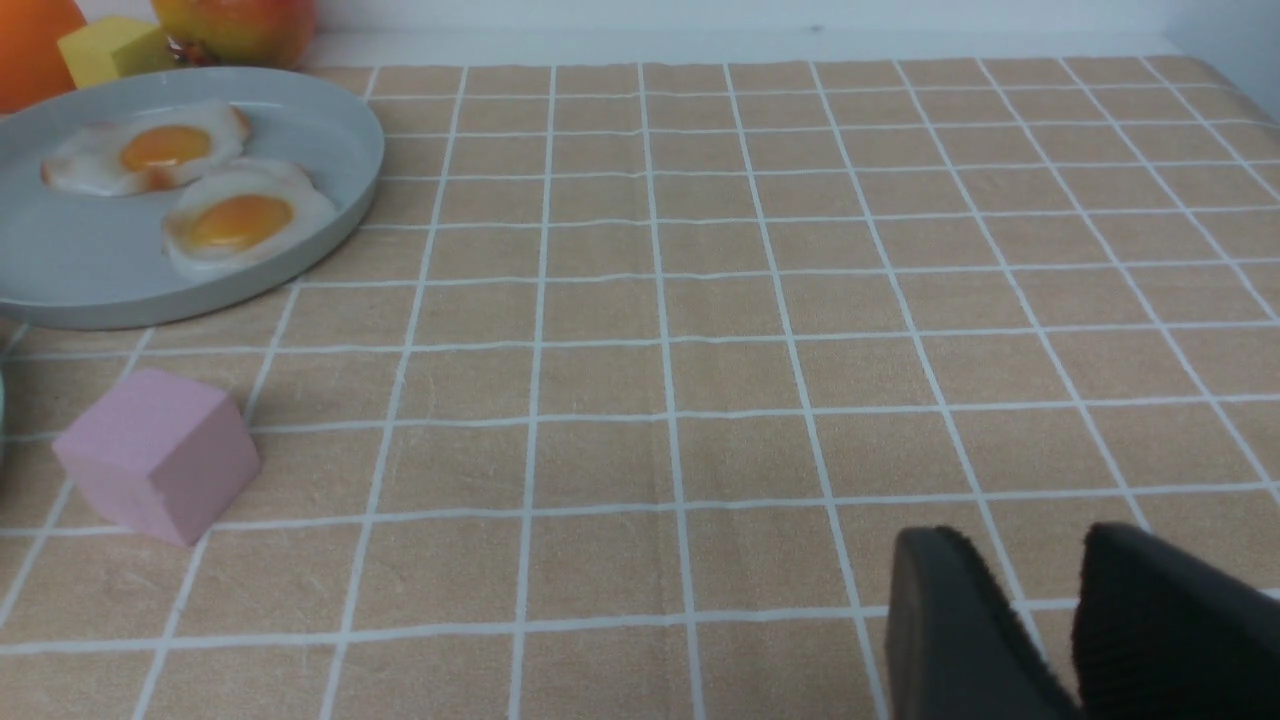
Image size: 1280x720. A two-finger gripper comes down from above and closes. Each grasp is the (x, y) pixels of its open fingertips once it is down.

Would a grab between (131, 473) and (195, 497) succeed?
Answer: No

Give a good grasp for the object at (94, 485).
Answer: [[30, 554], [312, 422]]

